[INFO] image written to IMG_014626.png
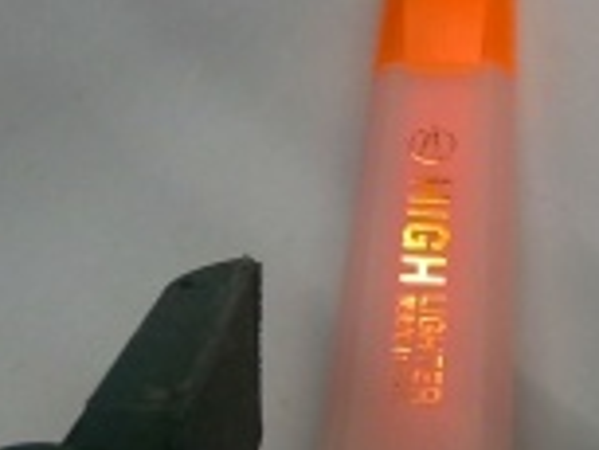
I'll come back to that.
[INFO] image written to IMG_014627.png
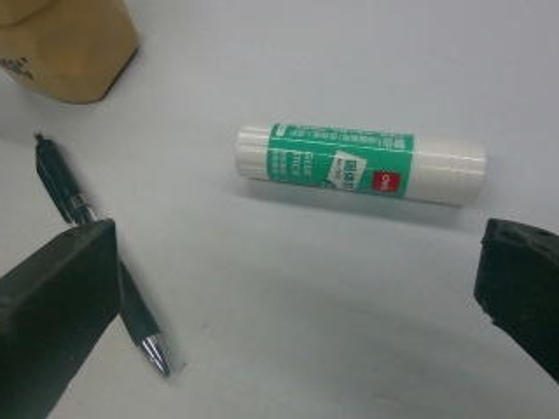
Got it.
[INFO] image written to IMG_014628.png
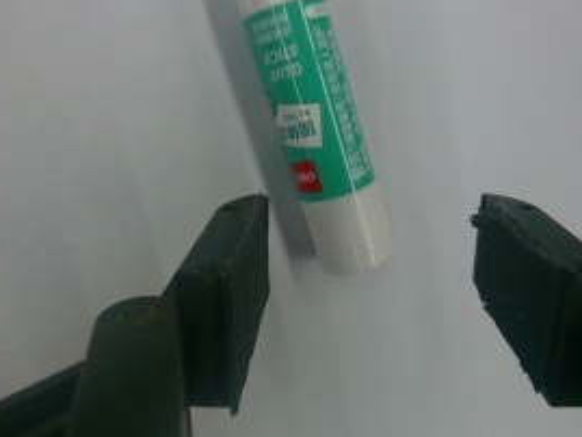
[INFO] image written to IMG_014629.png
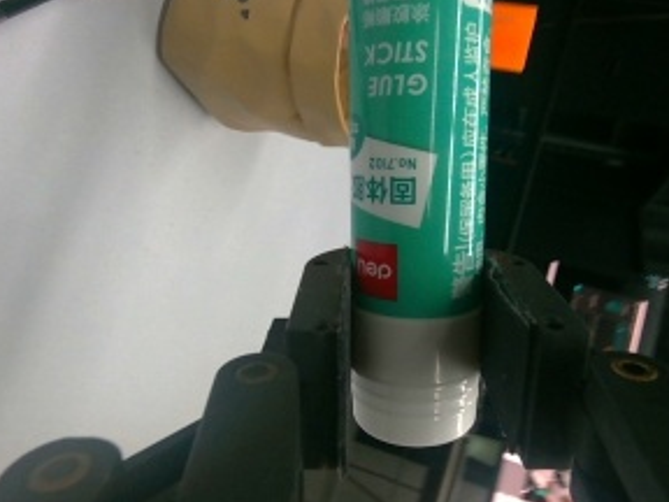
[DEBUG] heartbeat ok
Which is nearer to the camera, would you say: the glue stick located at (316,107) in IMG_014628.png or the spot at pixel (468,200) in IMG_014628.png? the glue stick located at (316,107) in IMG_014628.png
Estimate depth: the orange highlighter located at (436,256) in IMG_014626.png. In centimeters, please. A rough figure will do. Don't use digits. eleven centimetres
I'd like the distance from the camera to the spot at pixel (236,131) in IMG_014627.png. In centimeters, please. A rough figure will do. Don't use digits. nineteen centimetres
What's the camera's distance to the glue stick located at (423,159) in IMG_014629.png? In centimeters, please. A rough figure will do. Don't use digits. seven centimetres
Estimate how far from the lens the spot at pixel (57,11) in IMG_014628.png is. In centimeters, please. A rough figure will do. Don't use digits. thirteen centimetres
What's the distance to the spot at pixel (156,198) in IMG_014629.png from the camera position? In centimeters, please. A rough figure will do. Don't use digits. twenty-one centimetres
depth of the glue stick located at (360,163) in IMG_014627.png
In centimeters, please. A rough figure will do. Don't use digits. fifteen centimetres
